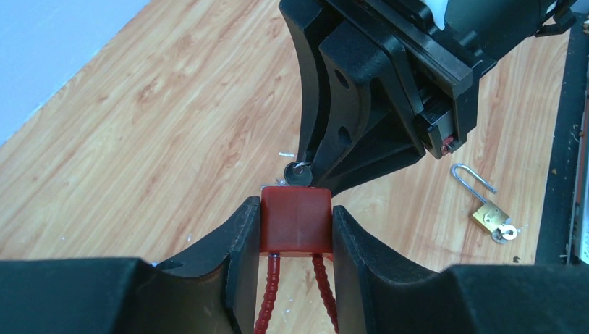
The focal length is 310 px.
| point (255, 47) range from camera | 0.51 meters. |
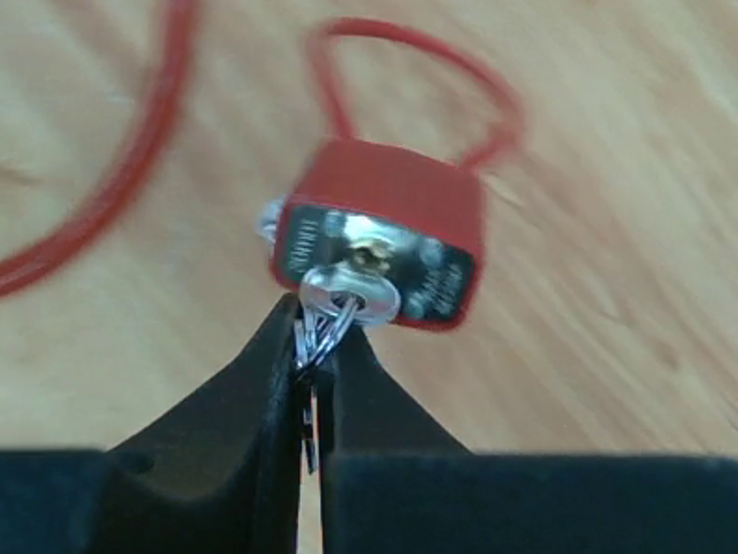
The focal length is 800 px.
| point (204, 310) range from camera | 0.32 meters. |
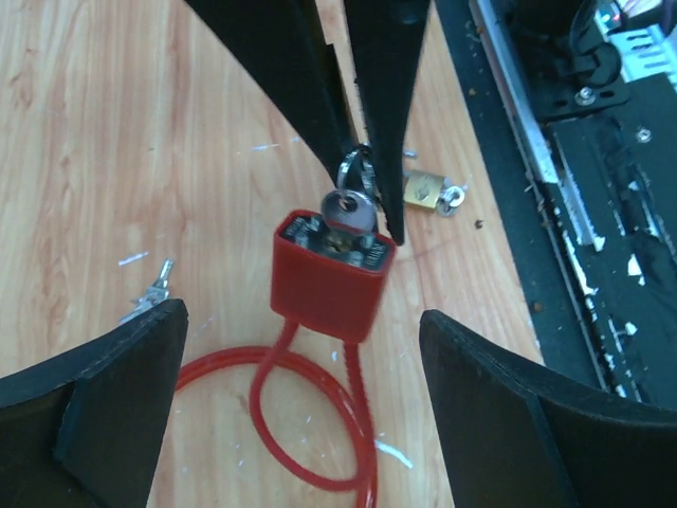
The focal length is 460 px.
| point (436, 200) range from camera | 0.35 meters. |
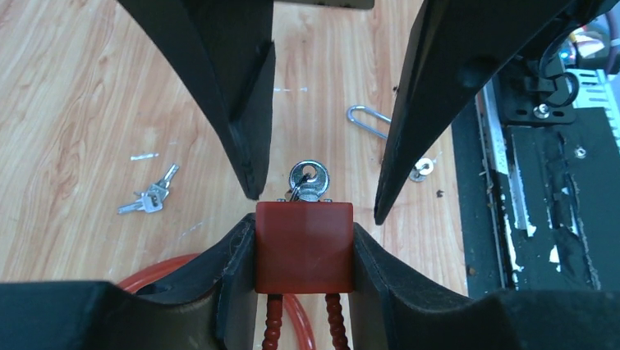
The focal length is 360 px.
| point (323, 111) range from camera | 0.36 meters. |
